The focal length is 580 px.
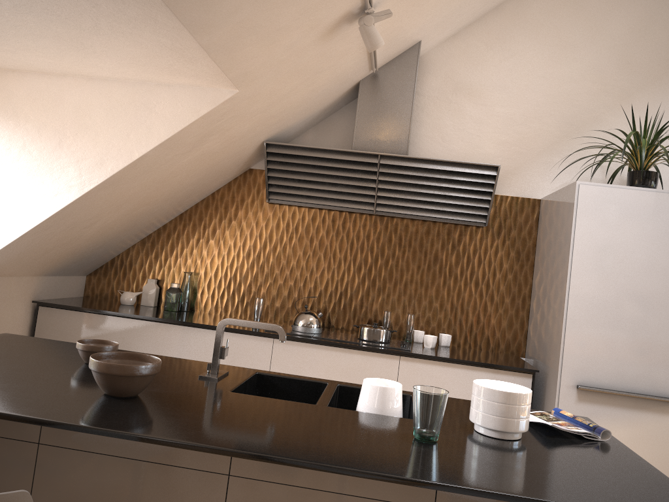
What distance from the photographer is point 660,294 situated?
10.2ft

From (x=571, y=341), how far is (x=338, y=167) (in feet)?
5.79

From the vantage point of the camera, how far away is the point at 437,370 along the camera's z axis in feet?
11.0

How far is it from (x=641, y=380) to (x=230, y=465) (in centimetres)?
236

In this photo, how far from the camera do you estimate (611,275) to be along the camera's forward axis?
3.13 metres

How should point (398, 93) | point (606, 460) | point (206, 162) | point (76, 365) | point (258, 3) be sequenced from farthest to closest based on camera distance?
point (398, 93)
point (206, 162)
point (258, 3)
point (76, 365)
point (606, 460)

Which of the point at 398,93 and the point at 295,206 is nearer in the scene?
the point at 398,93

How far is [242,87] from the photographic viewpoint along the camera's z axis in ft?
9.56

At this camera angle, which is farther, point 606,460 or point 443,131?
point 443,131

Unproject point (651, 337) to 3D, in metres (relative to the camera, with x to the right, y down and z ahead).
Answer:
(1.69, 0.59, 3.08)

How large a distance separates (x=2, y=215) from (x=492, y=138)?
3.05 m

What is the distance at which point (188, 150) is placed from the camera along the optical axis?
3233mm

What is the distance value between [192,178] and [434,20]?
1821 millimetres

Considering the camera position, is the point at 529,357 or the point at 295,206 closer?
the point at 529,357

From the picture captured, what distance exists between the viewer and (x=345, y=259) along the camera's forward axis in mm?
4067

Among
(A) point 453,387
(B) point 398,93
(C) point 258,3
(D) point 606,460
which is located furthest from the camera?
(B) point 398,93

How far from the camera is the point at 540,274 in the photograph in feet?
12.3

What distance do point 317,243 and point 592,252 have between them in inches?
70.6

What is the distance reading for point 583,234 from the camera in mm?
3161

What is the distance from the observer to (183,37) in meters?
2.27

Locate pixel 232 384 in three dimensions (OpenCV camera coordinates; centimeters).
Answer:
(-36, 56, 204)

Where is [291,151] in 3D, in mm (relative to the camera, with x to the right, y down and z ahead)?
(-283, -492, 3831)

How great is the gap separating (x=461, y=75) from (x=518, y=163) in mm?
739
